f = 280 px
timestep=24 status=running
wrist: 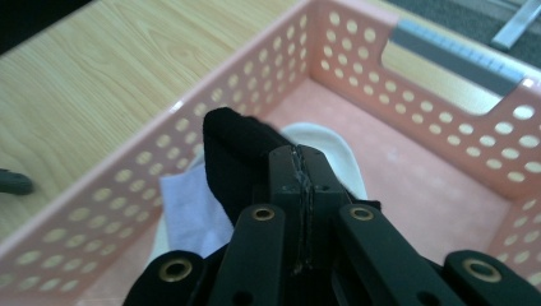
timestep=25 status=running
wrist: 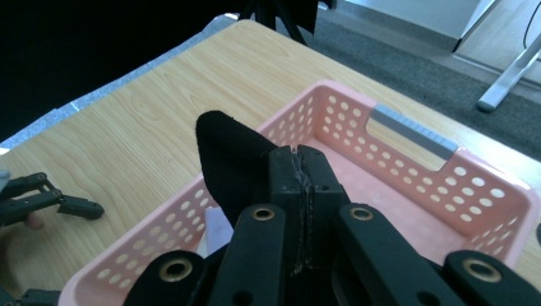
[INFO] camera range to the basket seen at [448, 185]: 25.3 cm.
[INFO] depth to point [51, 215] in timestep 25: 31.1 cm.
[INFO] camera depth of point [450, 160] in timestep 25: 23.9 cm.
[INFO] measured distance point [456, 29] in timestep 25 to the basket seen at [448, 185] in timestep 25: 146.2 cm.
